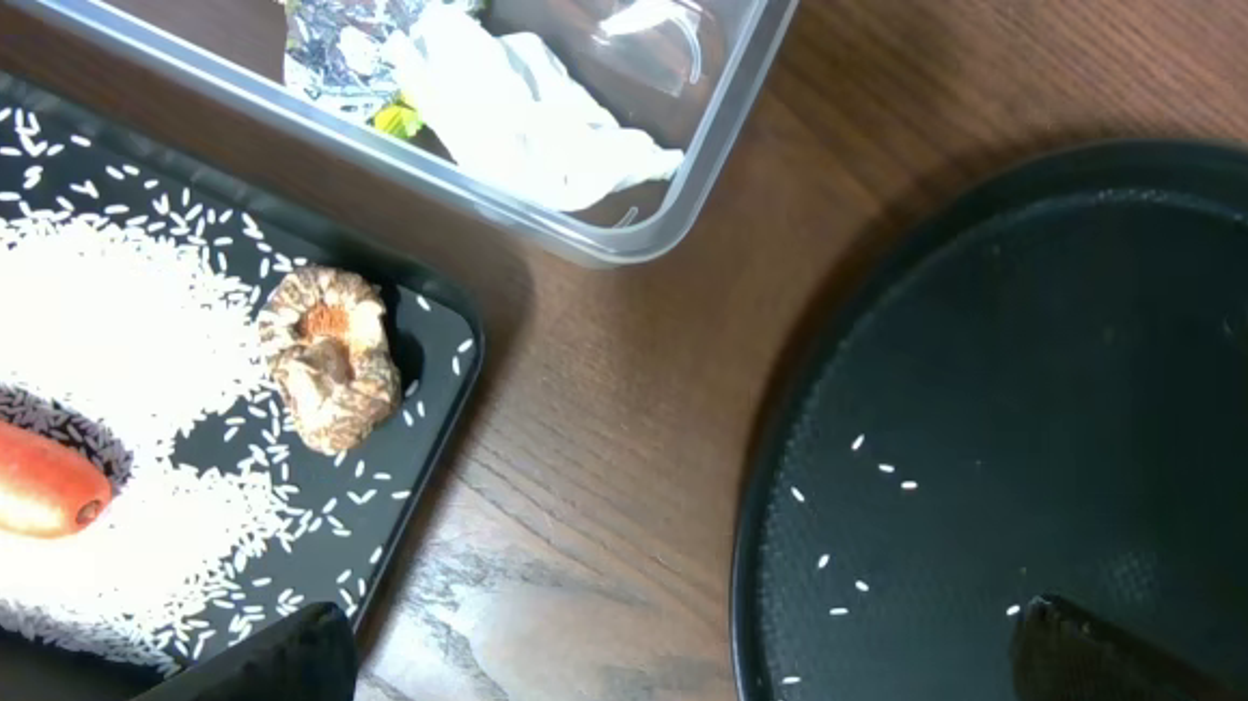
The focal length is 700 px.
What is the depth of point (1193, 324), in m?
0.301
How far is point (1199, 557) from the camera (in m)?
0.302
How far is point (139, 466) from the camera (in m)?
0.251
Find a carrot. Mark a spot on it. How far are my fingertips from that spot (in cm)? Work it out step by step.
Where the fingertips would meet: pixel (680, 635), depth ≈ 9.5 cm
Carrot: pixel (50, 492), depth ≈ 23.0 cm
Forward = object depth - fingertip depth = 23.0 - 9.5 = 13.5 cm
Right of the fingertips ≈ -21.0 cm
Down from the fingertips ≈ 0.1 cm
Total distance = sqrt(forward^2 + right^2 + down^2) = sqrt(13.5^2 + (-21.0)^2 + 0.1^2) = 25.0 cm
